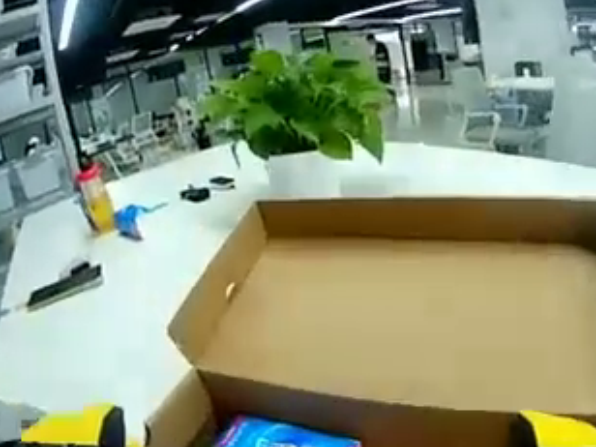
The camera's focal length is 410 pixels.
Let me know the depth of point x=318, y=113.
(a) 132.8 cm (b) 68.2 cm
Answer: b
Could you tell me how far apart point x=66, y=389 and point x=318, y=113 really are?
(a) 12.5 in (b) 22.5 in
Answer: b
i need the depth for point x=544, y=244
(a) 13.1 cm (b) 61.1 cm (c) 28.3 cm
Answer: c
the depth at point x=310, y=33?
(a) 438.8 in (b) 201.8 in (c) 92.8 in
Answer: b
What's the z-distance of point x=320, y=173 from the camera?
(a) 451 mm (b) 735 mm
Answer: b
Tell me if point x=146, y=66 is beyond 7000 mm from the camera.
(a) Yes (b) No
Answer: b
